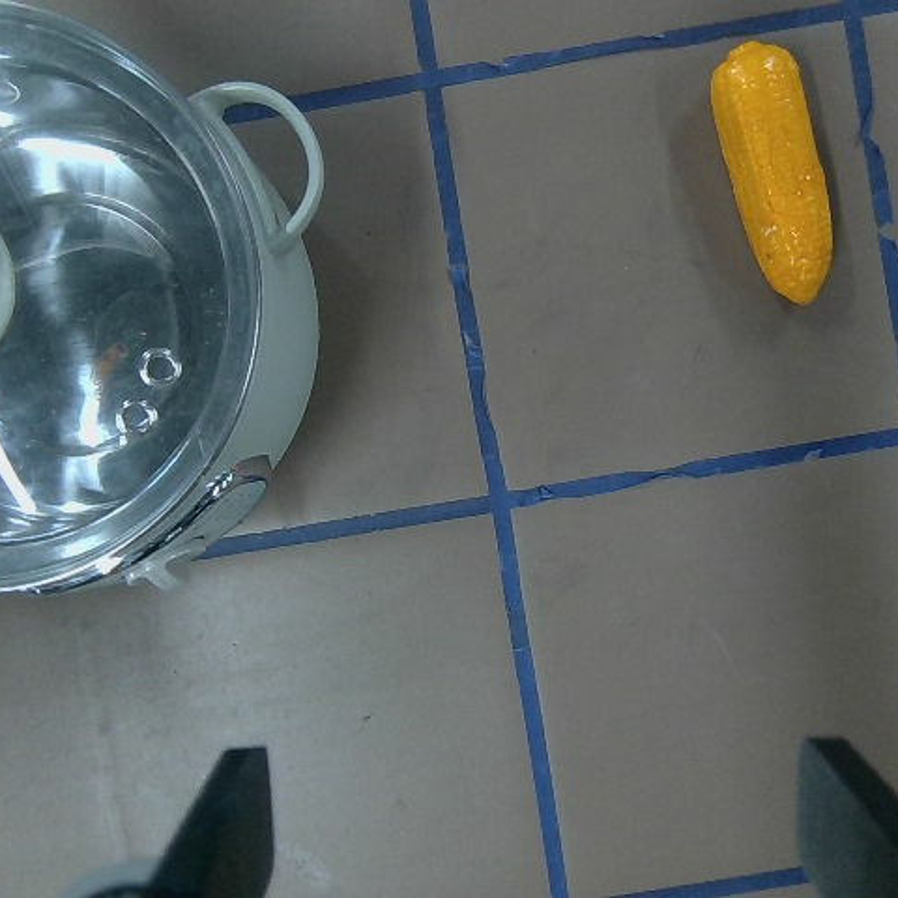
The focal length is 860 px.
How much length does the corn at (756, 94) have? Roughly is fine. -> roughly 14 cm
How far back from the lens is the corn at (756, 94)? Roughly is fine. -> roughly 44 cm
